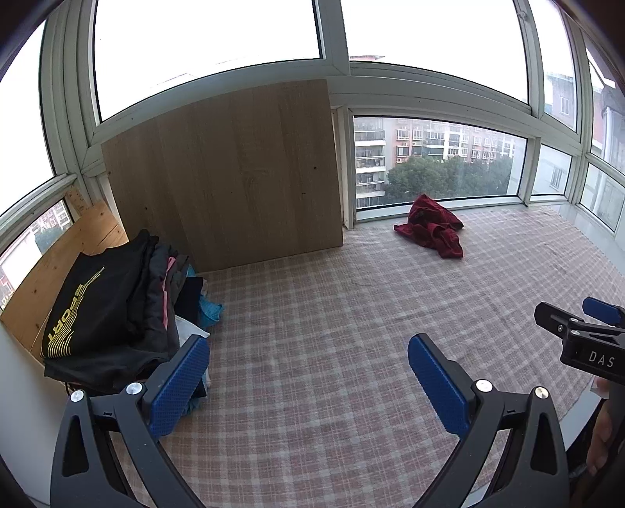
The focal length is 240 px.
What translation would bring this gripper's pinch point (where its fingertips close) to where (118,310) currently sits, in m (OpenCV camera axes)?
(-0.200, 0.013, 0.060)

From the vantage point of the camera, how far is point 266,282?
49.1cm

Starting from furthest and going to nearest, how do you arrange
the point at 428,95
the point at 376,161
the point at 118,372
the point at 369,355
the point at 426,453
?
the point at 376,161 > the point at 428,95 > the point at 369,355 > the point at 426,453 > the point at 118,372

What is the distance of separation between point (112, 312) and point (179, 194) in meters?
0.32

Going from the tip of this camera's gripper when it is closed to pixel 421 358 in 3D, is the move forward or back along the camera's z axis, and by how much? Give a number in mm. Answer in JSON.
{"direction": "back", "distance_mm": 39}

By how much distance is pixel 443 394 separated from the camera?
68 mm

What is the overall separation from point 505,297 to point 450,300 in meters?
0.14

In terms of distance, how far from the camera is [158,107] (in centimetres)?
34.4

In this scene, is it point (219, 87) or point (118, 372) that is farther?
point (219, 87)

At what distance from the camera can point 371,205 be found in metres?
0.66

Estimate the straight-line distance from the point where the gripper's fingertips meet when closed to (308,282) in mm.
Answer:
348

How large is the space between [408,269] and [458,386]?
0.44 metres

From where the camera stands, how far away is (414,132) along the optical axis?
0.54 meters

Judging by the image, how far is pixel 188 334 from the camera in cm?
28.3

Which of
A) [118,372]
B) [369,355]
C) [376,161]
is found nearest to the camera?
[118,372]

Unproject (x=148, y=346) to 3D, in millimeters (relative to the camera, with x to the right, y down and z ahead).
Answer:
(-172, 87, 204)

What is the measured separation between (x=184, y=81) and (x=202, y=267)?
44.2 centimetres

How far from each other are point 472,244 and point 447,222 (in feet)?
0.29

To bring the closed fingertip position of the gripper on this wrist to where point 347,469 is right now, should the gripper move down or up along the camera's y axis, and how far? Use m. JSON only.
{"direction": "down", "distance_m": 0.210}

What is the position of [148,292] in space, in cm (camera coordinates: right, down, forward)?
(-19.5, 3.4, 24.2)

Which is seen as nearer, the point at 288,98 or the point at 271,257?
the point at 288,98

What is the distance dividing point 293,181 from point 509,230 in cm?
66.2

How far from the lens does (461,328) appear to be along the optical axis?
1.121ft

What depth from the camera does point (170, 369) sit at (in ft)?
0.24

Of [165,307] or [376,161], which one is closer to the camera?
[165,307]

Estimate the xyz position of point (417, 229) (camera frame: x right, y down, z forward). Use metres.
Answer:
(0.265, -0.088, 0.543)

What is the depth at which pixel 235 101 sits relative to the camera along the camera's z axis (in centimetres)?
35.6
